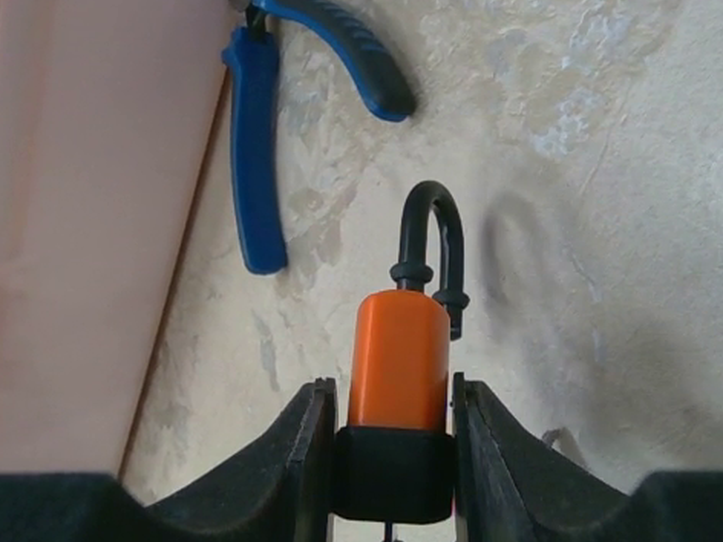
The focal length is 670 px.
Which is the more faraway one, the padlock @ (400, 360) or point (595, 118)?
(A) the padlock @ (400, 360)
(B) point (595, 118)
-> B
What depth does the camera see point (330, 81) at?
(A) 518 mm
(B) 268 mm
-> B
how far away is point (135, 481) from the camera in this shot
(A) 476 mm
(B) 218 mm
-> A
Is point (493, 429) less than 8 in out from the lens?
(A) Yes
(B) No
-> A
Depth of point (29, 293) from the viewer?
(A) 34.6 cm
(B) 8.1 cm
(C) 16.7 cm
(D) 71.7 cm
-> A
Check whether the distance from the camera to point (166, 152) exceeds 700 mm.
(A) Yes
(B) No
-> B
